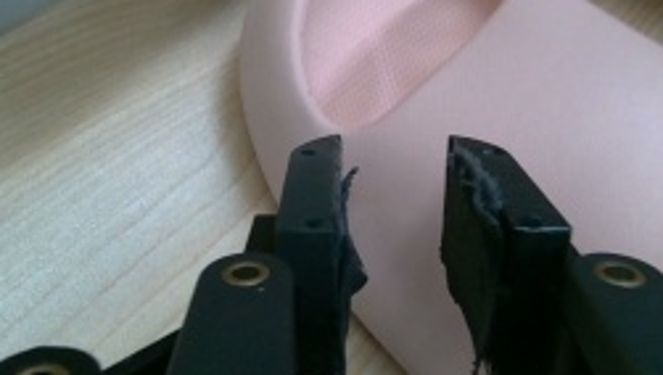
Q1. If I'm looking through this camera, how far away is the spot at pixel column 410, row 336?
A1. 0.147 metres from the camera.

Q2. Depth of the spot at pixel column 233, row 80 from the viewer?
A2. 0.178 metres.

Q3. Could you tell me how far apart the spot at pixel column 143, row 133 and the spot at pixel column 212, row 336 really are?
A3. It's about 0.113 metres.

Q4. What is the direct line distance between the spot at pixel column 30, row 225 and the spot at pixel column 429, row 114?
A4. Straight line: 0.104 metres.

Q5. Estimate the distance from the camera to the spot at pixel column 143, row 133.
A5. 0.163 metres.

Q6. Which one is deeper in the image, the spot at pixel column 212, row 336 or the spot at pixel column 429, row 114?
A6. It would be the spot at pixel column 429, row 114.

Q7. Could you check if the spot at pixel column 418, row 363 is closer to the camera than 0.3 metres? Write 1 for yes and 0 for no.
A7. 1

